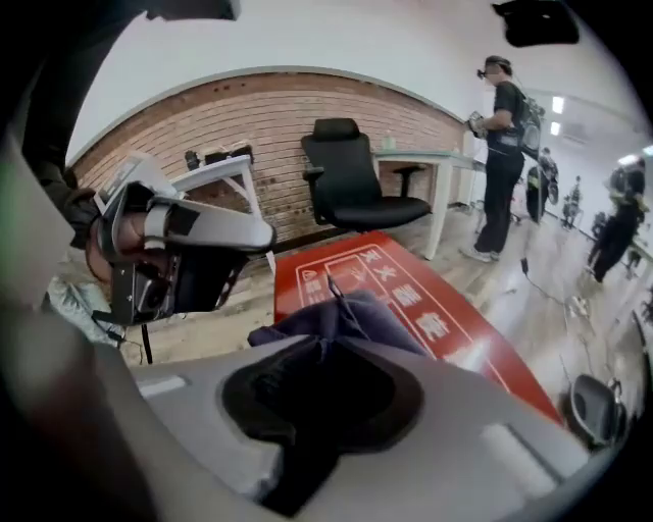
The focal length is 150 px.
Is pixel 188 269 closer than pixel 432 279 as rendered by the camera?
Yes

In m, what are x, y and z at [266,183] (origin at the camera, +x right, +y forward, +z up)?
(-0.463, 1.058, 0.594)

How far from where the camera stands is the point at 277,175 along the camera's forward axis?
3.486 feet

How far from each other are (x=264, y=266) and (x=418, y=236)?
1.466 metres

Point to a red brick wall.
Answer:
[255, 113]

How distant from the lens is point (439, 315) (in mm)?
120

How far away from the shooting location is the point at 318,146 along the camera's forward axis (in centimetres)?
94.9

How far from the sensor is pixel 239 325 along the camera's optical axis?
2.465ft

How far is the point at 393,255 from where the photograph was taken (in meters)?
0.205

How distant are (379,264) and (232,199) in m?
1.225

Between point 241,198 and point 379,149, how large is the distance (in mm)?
1320

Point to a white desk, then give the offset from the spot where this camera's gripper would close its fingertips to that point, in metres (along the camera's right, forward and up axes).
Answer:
(434, 156), offset (0.657, 0.612, 0.688)

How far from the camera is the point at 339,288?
17.5 centimetres

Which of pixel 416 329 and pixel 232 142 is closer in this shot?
pixel 416 329

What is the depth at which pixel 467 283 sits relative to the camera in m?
0.806

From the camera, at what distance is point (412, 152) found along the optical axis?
2.717 feet

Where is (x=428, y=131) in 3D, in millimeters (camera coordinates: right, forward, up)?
(1214, 1325, 1567)

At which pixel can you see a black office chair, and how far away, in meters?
[352,185], 0.998 meters

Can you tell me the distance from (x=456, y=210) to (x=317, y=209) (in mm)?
2584

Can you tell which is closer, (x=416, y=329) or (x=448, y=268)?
(x=416, y=329)
